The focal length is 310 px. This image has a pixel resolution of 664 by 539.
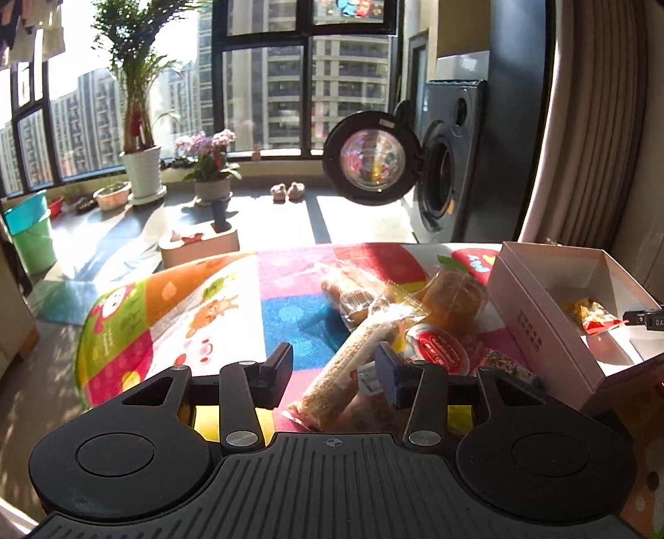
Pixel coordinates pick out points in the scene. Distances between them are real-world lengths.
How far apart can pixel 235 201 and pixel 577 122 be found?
6.463ft

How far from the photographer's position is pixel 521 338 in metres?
0.261

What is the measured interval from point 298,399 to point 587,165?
29.91 inches

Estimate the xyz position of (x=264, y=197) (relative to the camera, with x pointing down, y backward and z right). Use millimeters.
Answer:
(-518, -2052, -479)

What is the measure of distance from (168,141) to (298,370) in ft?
8.314

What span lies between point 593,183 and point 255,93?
88.70 inches

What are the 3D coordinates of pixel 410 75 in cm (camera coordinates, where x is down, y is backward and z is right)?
(-131.1, -171.2, 50.1)

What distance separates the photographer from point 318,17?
5.373ft

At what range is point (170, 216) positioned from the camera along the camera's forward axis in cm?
183.9

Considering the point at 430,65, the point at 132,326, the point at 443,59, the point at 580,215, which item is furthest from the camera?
the point at 430,65

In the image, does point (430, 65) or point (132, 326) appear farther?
point (430, 65)

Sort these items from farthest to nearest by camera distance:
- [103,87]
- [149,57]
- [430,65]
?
[103,87] > [149,57] > [430,65]

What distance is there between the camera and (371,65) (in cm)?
194.7

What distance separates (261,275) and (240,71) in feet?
7.443

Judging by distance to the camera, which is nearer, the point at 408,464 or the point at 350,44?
the point at 408,464

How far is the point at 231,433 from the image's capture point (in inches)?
2.46

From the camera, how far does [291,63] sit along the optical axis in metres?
1.893

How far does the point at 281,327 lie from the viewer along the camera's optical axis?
286 millimetres

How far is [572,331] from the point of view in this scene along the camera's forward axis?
0.191m

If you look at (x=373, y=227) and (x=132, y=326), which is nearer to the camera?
(x=132, y=326)

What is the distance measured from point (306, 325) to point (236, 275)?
12.7 centimetres

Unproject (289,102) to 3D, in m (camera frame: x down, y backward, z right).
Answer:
(-1.292, -2.073, -0.339)

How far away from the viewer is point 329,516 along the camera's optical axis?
0.040m
